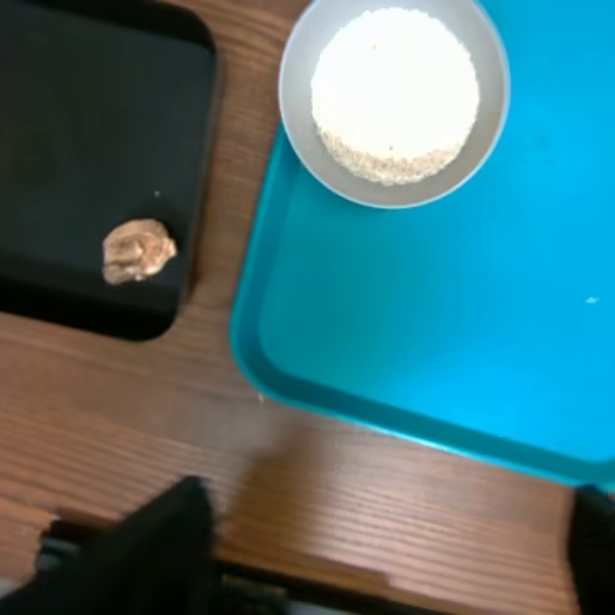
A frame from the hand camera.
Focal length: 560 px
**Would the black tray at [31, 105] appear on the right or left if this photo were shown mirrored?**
Right.

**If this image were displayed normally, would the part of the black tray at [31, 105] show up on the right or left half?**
Left.

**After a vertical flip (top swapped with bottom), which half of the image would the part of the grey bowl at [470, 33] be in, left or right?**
Right.

